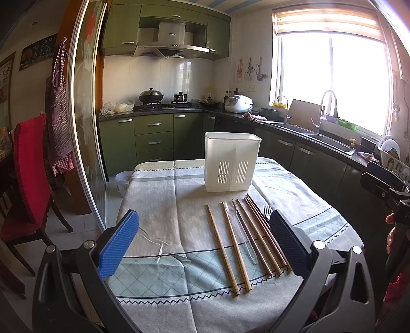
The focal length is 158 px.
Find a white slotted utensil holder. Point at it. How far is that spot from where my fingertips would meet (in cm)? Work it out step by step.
Where the fingertips would meet: at (203, 209), depth ≈ 13.1 cm
White slotted utensil holder: at (231, 161), depth ≈ 40.2 cm
Forward = object depth - fingertip depth = 40.2 - 13.1 = 27.1 cm
Right of the fingertips ≈ 7.2 cm
Down from the fingertips ≈ -5.1 cm
Distance = √(forward² + right² + down²) = √(27.1² + 7.2² + (-5.1)²) = 28.5 cm
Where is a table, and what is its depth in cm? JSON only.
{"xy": [164, 194], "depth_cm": 42.1}
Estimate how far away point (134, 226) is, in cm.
10.3
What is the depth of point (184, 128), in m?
1.894
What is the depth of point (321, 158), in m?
0.773
